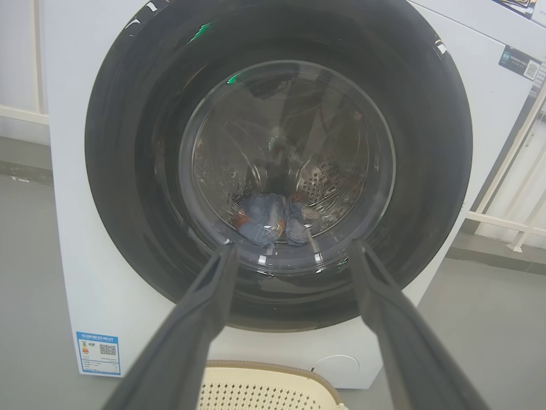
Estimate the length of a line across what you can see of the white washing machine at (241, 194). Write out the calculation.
True size ≈ 60.2 cm
Endpoints: (56, 194), (476, 194)
Apparent size = 476 − 56 = 420 px
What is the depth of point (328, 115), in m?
0.376
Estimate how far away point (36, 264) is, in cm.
71.6
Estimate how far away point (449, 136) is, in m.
0.344
